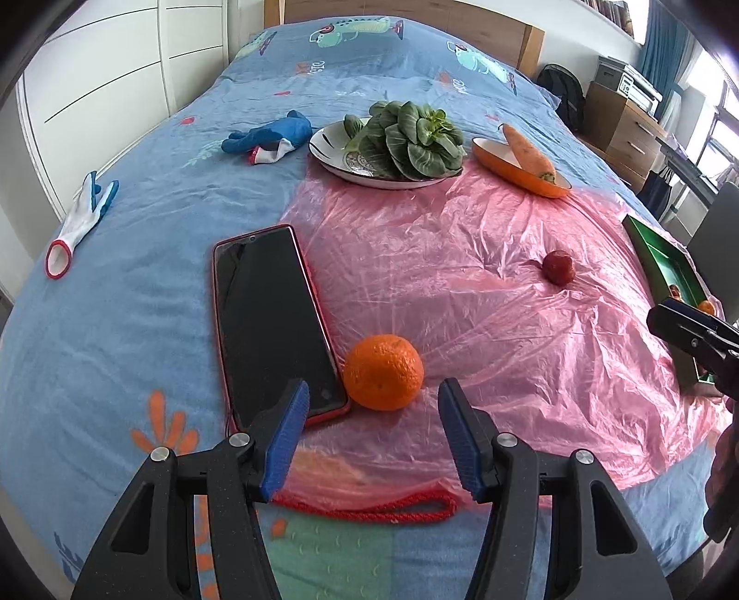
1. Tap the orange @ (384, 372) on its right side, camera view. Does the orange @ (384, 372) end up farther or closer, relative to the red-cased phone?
closer
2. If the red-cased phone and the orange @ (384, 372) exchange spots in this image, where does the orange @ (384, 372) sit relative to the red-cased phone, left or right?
left
